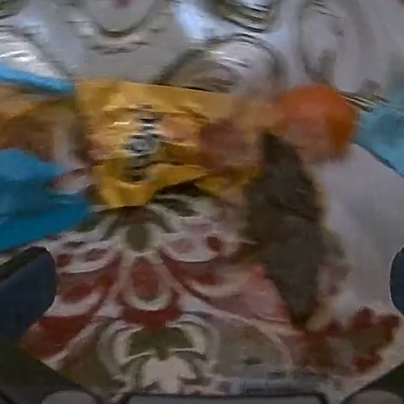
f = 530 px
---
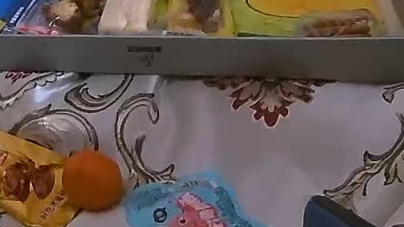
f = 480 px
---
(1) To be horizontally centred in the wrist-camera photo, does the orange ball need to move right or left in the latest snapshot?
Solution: right
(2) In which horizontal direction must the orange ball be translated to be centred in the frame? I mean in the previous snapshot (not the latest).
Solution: left
